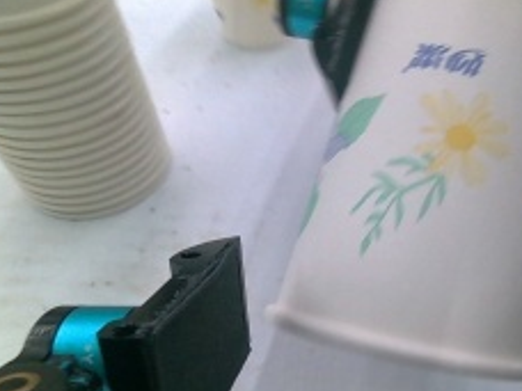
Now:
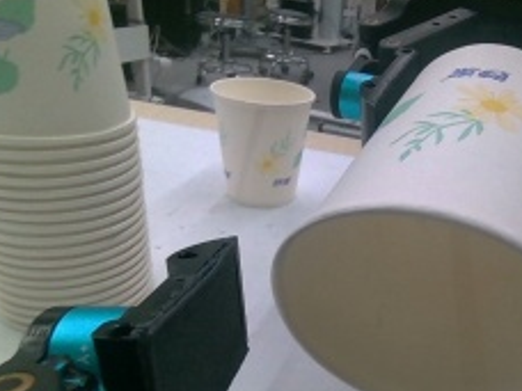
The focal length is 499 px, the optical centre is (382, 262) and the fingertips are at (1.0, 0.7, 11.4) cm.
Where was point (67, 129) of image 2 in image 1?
[36, 3]
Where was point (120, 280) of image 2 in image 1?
[137, 158]
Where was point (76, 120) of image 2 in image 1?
out of view
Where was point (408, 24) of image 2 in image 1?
out of view
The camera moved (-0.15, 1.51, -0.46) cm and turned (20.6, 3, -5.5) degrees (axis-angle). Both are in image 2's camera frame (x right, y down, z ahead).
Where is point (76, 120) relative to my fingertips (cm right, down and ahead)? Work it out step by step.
Match in image 1: out of view, so can't triangulate
Depth: about 19.6 cm
Right of the camera: about -12.2 cm
Down from the camera: about -5.7 cm
From the fingertips = (right, down, depth) - fingertips = (-12.2, -5.7, 19.6) - (1.0, 0.7, 11.4) = (-13.2, -6.4, 8.2) cm
Between the fingers? no
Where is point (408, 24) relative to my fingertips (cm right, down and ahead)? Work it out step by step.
Match in image 1: out of view, so can't triangulate
Depth: about 18.7 cm
Right of the camera = (x - centre x) * depth / focal length = (408 - 382) * 18.7 / 499 = 1.0 cm
Down from the camera = (y - centre y) * depth / focal length = (24 - 262) * 18.7 / 499 = -8.9 cm
From the fingertips = (right, down, depth) - fingertips = (1.0, -8.9, 18.7) - (1.0, 0.7, 11.4) = (0.0, -9.6, 7.3) cm
Between the fingers? no
